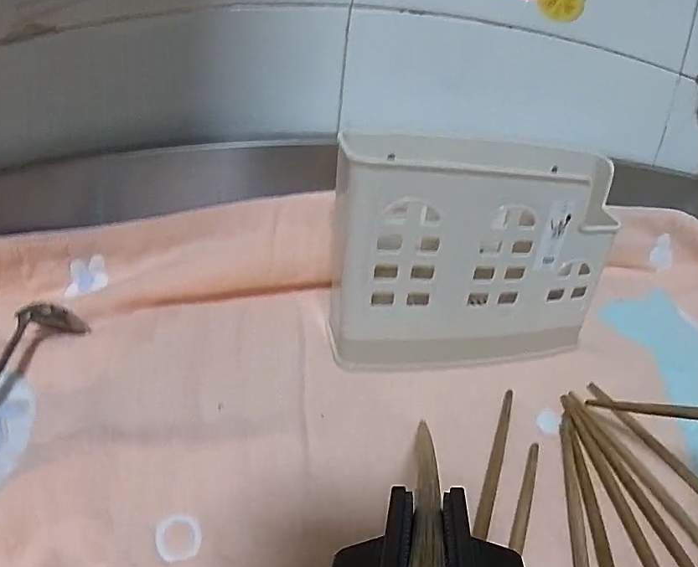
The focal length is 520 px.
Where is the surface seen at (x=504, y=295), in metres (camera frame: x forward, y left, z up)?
(0.327, -0.101, -0.006)

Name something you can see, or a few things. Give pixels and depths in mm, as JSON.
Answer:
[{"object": "cream holder", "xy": [464, 267], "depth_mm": 310}, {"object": "peach towel", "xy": [188, 375], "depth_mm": 323}]

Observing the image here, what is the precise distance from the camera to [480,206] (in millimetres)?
288

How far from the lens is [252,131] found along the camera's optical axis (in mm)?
407

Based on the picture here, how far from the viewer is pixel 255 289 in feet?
1.324

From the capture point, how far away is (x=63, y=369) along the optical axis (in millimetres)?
315

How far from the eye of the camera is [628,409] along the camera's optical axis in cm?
31.4

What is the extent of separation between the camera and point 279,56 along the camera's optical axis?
1.239 ft

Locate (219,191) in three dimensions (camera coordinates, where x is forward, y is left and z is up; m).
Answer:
(0.398, 0.103, 0.075)

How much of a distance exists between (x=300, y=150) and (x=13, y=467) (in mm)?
297

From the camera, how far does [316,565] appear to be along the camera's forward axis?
21.5cm

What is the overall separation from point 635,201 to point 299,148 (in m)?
0.333

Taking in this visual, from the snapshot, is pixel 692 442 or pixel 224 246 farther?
pixel 224 246

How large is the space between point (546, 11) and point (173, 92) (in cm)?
31.2

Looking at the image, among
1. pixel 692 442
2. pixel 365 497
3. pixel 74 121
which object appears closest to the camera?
pixel 365 497

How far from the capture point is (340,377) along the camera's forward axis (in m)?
0.332

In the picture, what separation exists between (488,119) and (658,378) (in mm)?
263

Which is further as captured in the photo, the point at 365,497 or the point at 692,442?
the point at 692,442
